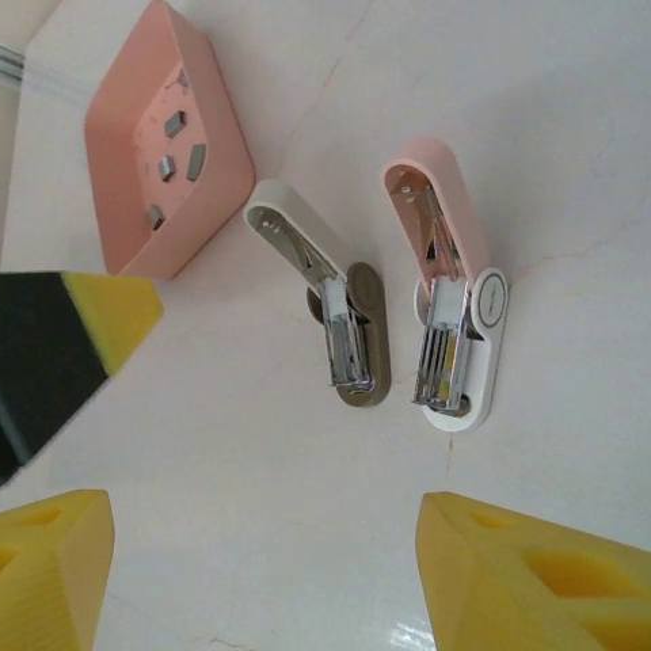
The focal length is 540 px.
How far is the fingertip position from the tray at <221, 152>?
1. 46.2 centimetres 2. 14.7 centimetres 3. 26.1 centimetres 4. 8.3 centimetres
Answer: 3. 26.1 centimetres
